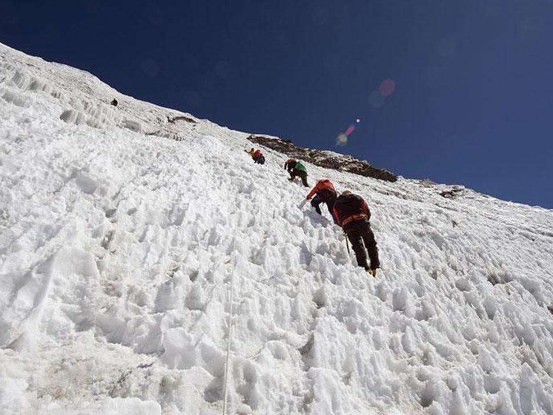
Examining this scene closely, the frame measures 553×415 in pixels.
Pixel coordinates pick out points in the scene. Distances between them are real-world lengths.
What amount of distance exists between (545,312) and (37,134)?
12430 mm

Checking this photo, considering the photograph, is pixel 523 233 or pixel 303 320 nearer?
pixel 303 320

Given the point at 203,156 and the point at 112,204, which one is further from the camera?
the point at 203,156

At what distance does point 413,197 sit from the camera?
1835 centimetres

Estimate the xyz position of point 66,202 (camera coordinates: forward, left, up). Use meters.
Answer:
(5.41, 3.70, 0.09)

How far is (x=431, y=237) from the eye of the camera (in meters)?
9.63

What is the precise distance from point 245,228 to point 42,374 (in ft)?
15.1

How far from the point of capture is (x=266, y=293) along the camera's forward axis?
5.16 metres

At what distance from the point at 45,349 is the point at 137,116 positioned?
84.3 ft

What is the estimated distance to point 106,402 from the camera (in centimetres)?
281

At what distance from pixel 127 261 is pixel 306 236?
4.12 metres

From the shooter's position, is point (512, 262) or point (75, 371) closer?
point (75, 371)

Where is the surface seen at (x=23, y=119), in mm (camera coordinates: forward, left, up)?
(7779, 6456, 2255)

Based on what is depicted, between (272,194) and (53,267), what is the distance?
21.8ft

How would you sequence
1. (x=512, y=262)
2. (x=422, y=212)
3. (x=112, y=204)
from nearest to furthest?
(x=112, y=204)
(x=512, y=262)
(x=422, y=212)

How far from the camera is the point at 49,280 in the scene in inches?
148

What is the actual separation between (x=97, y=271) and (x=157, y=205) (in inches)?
97.7

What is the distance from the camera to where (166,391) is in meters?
3.17

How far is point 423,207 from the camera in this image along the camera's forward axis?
1373cm

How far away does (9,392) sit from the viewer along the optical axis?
2543mm

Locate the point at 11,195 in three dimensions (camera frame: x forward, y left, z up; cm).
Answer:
(493, 429, 19)

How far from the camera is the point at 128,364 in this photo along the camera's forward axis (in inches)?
130

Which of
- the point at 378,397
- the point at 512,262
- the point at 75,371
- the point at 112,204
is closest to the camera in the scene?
the point at 75,371
